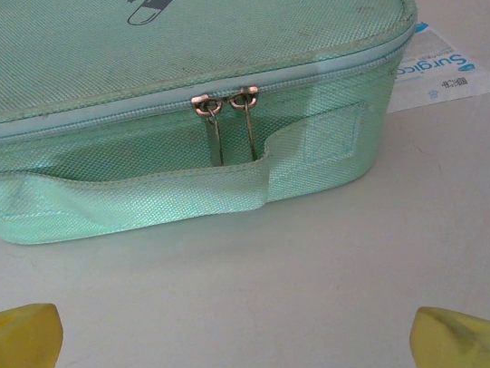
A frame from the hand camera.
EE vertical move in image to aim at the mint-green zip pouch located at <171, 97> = Up.
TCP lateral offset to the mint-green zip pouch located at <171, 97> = 26 mm to the left.
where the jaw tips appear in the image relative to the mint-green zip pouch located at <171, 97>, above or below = Below.
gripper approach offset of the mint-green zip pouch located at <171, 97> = 75 mm.
